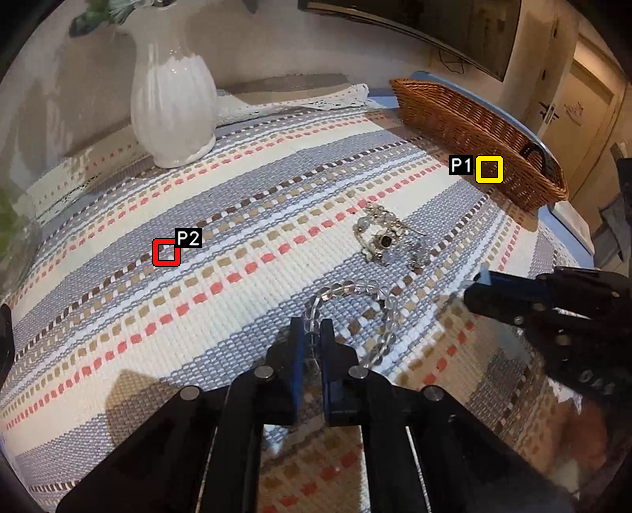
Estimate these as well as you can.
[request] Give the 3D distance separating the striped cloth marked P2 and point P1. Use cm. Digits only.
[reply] 35.7
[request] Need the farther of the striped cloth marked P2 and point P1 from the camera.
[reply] point P1
